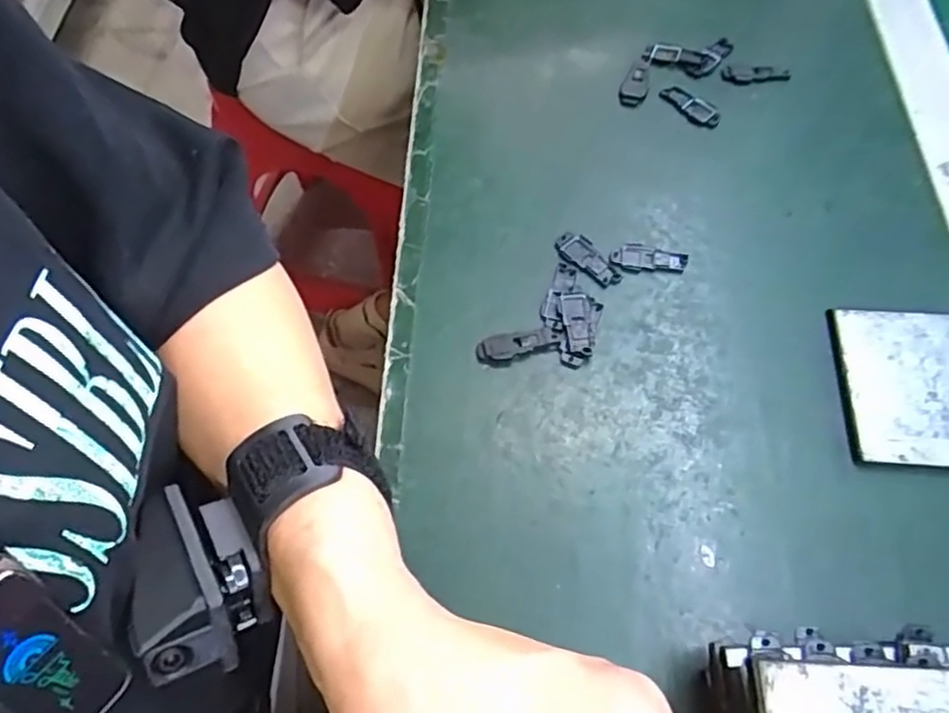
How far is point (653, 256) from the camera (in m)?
0.362
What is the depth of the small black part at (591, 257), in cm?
36.4
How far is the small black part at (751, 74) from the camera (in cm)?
43.2
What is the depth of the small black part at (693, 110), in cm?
42.3
